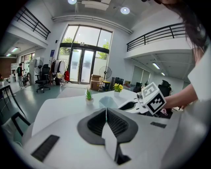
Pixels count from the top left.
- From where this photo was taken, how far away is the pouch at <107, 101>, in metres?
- 0.35 metres.
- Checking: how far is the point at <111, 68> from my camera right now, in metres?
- 3.19 metres.
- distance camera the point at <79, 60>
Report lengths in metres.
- 2.85 metres.
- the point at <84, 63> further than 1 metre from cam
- Yes.
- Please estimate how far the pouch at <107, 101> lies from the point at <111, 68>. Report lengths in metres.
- 3.10 metres.
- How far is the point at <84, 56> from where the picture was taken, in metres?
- 2.88 metres.
